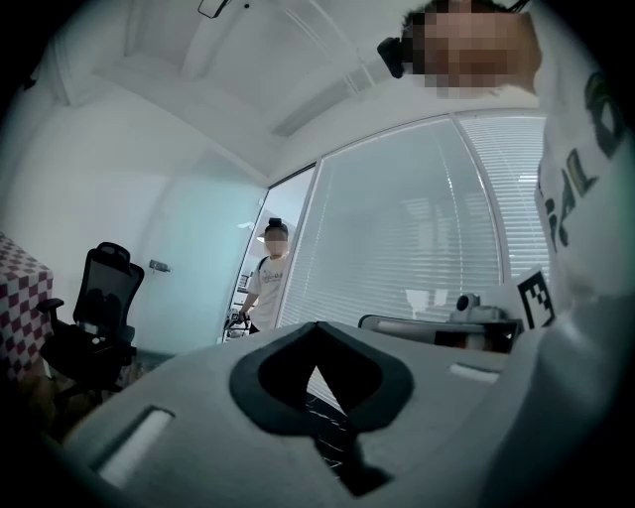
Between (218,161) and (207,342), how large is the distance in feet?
7.29

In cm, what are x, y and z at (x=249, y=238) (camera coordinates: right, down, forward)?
(-88.9, -18.1, 187.5)

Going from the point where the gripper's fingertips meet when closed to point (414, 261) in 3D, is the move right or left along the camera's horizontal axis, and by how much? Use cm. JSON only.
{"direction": "right", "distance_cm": 41.8}

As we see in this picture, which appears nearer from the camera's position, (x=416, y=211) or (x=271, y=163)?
(x=416, y=211)

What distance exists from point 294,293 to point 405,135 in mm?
1381

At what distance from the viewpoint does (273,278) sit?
44.09 inches

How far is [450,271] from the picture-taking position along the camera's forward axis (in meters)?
0.48

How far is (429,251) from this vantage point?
0.56 meters

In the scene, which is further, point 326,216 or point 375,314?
point 326,216

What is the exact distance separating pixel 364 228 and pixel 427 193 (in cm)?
38.1

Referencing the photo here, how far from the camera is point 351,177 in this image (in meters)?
1.02

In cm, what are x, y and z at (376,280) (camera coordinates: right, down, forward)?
(27.9, 13.1, 67.0)

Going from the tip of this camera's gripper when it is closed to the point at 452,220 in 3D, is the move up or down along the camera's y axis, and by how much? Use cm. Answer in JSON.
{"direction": "up", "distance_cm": 19.4}

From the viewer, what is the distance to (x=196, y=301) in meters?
1.34

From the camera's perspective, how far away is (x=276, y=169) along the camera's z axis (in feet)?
6.94

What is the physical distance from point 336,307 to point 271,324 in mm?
522

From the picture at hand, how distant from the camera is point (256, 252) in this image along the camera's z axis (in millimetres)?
1907

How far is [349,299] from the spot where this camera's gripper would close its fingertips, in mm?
651

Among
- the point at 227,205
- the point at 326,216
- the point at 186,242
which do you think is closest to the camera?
the point at 326,216

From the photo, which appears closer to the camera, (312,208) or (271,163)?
(312,208)

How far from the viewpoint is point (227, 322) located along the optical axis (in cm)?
118.1

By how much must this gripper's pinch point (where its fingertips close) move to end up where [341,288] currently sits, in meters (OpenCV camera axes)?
(0.121, 0.135, 0.659)

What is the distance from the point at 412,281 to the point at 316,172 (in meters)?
1.22

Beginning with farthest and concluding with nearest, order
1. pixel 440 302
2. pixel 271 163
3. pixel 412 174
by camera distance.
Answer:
pixel 271 163 > pixel 412 174 > pixel 440 302

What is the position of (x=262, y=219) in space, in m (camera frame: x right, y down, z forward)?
(-0.762, -0.455, 1.999)

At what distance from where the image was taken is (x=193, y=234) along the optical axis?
1361 mm

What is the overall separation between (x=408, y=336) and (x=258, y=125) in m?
3.14
